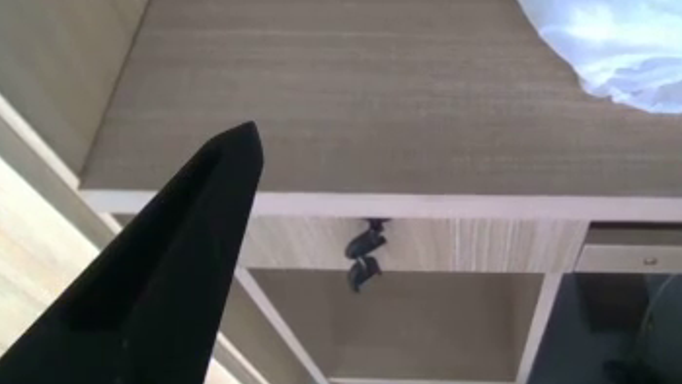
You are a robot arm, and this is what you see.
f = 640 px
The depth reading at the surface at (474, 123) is 41.0 cm.
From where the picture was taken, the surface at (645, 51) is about 36.3 cm away.
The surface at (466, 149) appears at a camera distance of 40.1 cm.
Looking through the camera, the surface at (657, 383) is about 98.1 cm away.
